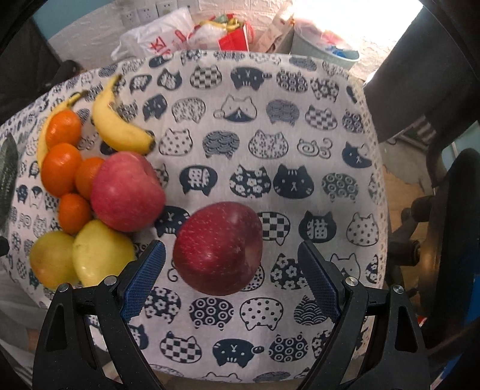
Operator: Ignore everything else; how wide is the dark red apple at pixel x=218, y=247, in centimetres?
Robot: about 6.3cm
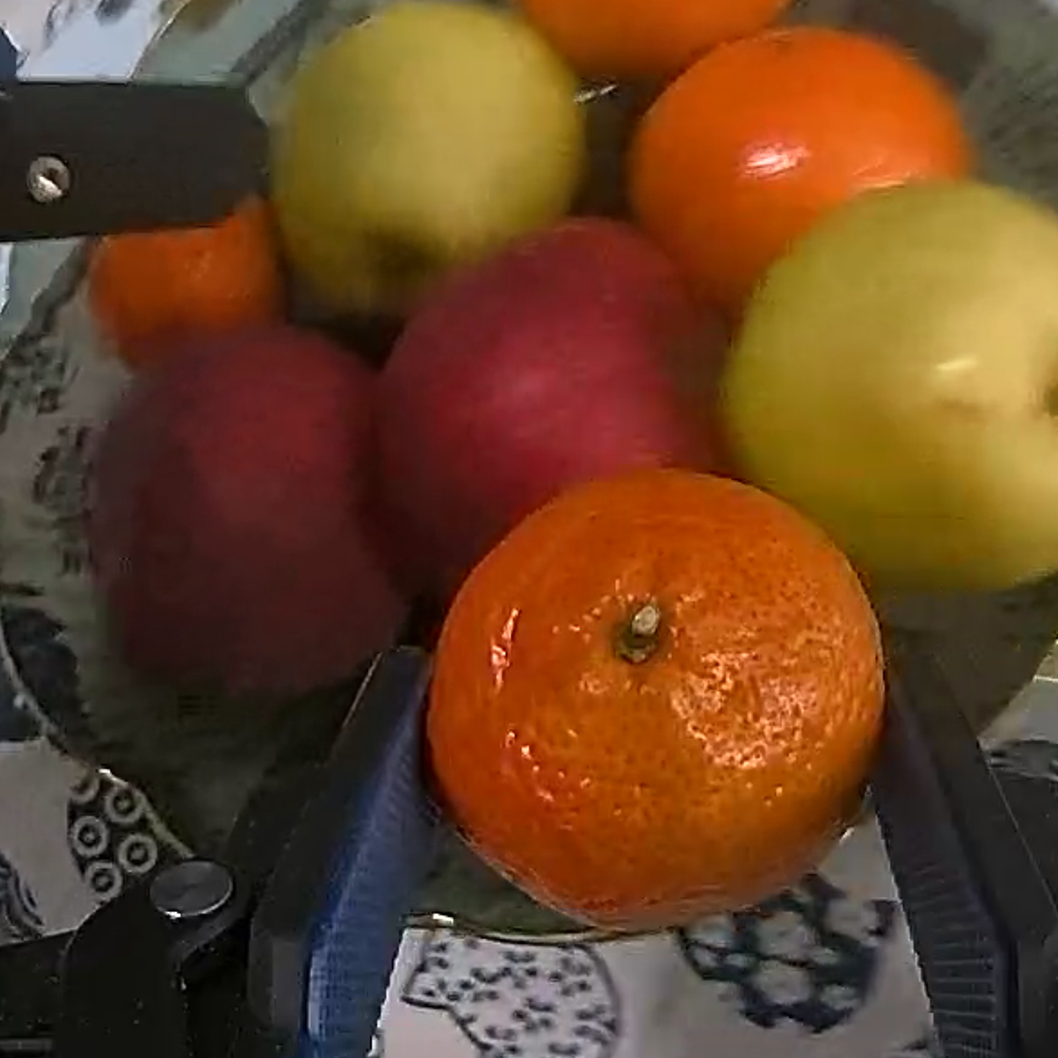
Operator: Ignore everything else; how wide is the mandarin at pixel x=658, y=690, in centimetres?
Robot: about 4.4cm
